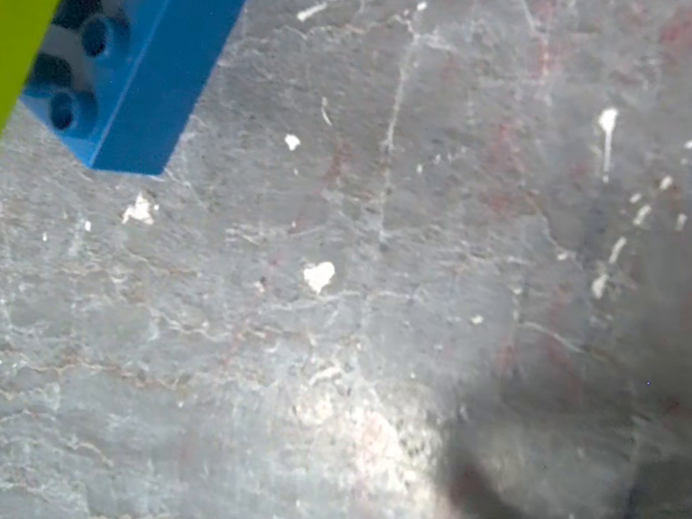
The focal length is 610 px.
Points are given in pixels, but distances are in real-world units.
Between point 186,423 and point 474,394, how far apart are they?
6.9 centimetres

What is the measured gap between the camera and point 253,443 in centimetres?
13.6

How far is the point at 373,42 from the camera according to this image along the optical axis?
0.387 ft

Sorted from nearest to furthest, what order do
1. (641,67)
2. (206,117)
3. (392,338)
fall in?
(641,67), (392,338), (206,117)

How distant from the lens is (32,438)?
0.173 metres

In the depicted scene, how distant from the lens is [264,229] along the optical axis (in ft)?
0.437

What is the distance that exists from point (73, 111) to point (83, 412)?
71 mm

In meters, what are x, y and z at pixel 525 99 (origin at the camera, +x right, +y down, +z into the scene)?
(0.032, -0.027, 0.103)

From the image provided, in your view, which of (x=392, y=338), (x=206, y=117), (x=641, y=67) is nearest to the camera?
(x=641, y=67)

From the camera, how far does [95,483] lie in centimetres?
16.1

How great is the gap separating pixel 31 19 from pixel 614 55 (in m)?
0.100

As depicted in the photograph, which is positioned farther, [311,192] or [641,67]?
[311,192]

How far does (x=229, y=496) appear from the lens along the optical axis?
14.0cm

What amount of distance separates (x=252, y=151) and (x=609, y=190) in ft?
0.246

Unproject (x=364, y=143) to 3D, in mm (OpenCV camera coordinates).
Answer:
(4, -22, 120)

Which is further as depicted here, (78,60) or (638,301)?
(78,60)

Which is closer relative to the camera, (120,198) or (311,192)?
(311,192)

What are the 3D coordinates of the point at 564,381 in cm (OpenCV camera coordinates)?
(3.8, 1.9, 10.1)

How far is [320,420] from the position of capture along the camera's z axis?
0.127 meters

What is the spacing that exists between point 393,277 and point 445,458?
0.033m

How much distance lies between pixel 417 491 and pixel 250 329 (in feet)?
0.154

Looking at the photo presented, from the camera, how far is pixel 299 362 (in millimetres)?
130

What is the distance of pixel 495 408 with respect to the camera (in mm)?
108
